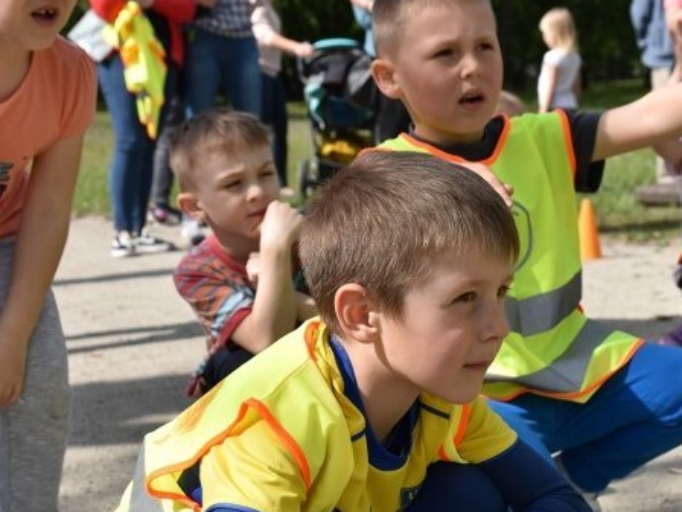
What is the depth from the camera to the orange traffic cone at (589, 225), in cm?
707.4
